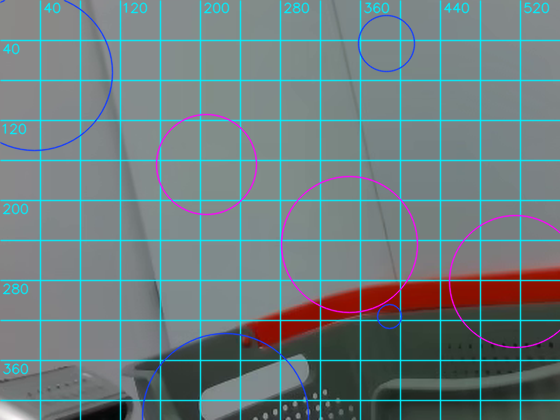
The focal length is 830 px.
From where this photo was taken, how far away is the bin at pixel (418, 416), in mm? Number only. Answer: 360
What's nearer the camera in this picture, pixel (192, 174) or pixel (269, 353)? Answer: pixel (269, 353)
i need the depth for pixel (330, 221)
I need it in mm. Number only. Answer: 794
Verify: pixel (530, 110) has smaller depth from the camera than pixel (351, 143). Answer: yes
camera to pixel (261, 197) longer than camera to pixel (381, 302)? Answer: yes
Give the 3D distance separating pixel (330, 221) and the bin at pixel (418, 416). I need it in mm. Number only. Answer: 441
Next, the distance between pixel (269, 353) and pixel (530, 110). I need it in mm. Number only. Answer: 280
